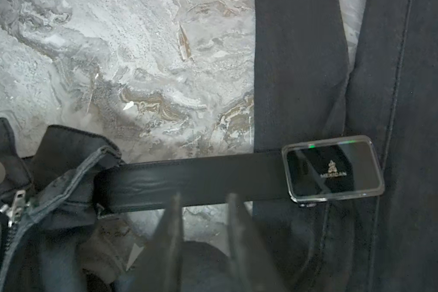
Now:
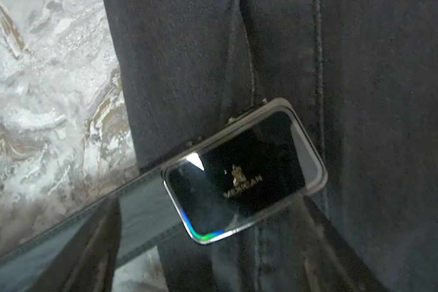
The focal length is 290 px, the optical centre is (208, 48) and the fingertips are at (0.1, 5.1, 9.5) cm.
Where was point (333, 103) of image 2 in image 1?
[394, 159]
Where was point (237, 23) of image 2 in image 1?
[343, 94]
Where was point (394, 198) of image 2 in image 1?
[423, 221]
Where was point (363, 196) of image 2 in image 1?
[404, 213]
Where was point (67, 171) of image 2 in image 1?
[198, 139]
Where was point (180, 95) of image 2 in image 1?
[293, 121]
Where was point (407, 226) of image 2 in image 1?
[429, 238]
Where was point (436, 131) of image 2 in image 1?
out of view
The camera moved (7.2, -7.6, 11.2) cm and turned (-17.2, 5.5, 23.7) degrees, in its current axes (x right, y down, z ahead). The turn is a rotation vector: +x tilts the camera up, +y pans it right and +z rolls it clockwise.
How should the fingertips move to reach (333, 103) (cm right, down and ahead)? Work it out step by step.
In image 1: (394, 159)
Lens distortion: small
With the camera's turn undone = (394, 159) rotated by (17.2, -5.5, -23.7) degrees = (362, -4)
Parallax in y = -4 − 103 = -107 px
Pixels from centre = -4 − 48 = -52 px
Depth = (focal length × move down − pixels from centre × move ahead) ÷ parallax = (290 × (-7.6) − (-52) × 11.2) ÷ (-107) = (-2204 − (-582.4)) ÷ (-107) = -1621.6 ÷ (-107) = 15.2 cm
Right of the camera ≈ 6.5 cm
Down from the camera ≈ 2.6 cm
From the fingertips = (right, down, depth) − fingertips = (6.5, 2.6, 15.2) − (0.1, 5.1, 9.5) = (6.4, -2.5, 5.7) cm
Between the fingers? no
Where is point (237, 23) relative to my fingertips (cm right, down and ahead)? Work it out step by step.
In image 1: (343, 94)
Lens distortion: small
With the camera's turn undone = (343, 94) rotated by (17.2, -5.5, -23.7) degrees = (303, -43)
Parallax in x = 303 − 237 = 66 px
Pixels from centre = 303 − 208 = 95 px
Depth = (focal length × move right − pixels from centre × move ahead) ÷ parallax = (290 × 7.2 − 95 × 11.2) ÷ 66 = (2088 − 1064) ÷ 66 = 1024 ÷ 66 = 15.5 cm
Right of the camera = (x − centre x) × depth ÷ focal length = (237 − 208) × 15.5 ÷ 290 = 1.6 cm
Down from the camera = (y − centre y) × depth ÷ focal length = (23 − 48) × 15.5 ÷ 290 = -1.3 cm
From the fingertips = (right, down, depth) − fingertips = (1.6, -1.3, 15.5) − (0.1, 5.1, 9.5) = (1.5, -6.4, 6.0) cm
Between the fingers? no
